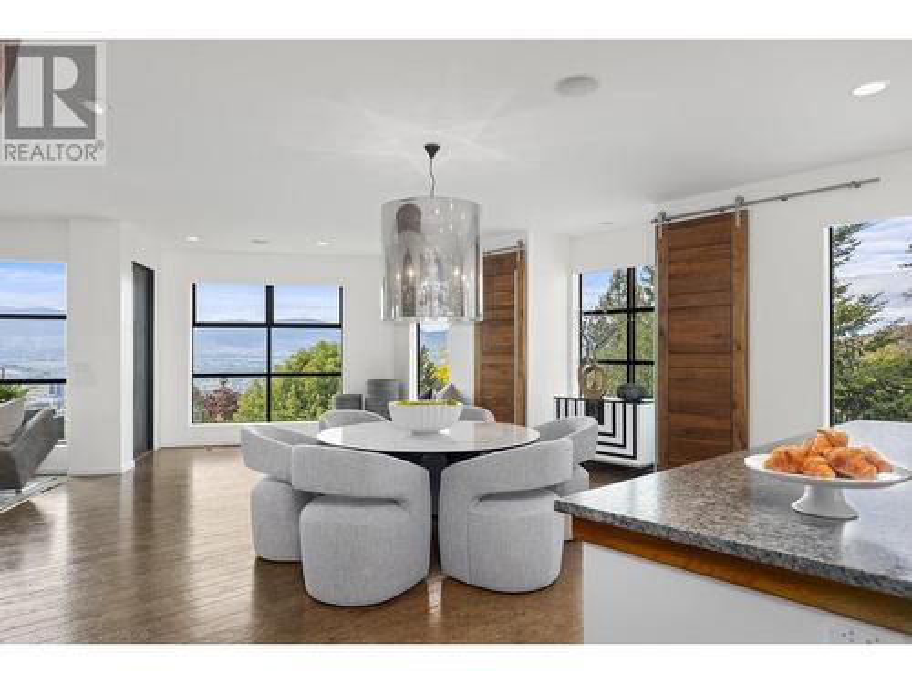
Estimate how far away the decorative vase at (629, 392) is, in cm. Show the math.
Opposite edges: (615, 391), (647, 393)
Real size ≈ 31.3 cm
Size in pixels = √((647 − 615)² + (393 − 391)²) = 32 px
Focal length ≈ 580 px
Distance from the camera = focal length × real size ÷ size in pixels = 580 × 31.3 ÷ 32 = 567.3 cm
